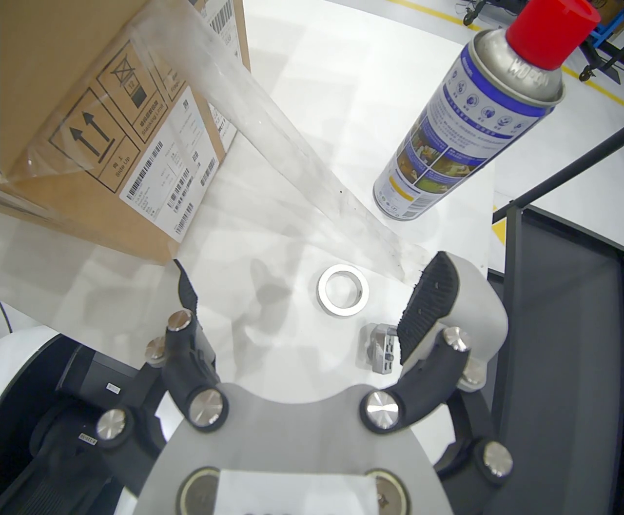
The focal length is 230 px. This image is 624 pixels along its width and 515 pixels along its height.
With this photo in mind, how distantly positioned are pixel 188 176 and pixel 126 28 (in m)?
0.115

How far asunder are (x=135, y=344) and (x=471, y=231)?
370mm

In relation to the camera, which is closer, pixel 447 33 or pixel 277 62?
pixel 277 62

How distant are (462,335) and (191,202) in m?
0.238

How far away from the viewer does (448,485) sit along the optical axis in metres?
0.054

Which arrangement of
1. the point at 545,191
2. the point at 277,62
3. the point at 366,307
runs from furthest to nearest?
the point at 545,191, the point at 277,62, the point at 366,307

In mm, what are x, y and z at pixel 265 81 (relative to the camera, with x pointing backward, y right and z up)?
(-309, -51, 227)

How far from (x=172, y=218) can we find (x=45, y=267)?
158 mm

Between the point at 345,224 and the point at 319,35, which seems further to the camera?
the point at 319,35

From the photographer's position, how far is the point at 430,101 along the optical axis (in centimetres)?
15.8

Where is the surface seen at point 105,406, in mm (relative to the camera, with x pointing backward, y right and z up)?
(-481, -436, -351)

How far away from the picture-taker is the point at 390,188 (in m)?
0.227

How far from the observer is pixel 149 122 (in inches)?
5.71

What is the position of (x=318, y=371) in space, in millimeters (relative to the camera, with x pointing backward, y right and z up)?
(-213, 14, -114)

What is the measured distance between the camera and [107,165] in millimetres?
126

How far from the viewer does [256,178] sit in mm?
265

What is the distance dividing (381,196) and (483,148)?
11.1 cm

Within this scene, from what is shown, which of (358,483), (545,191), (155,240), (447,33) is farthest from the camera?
(447,33)

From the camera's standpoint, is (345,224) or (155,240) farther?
(345,224)

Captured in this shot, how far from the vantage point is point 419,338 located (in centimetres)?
8.2

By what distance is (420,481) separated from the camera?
4.5cm

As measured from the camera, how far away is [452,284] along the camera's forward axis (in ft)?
0.262

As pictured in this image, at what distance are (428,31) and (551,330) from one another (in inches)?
73.10
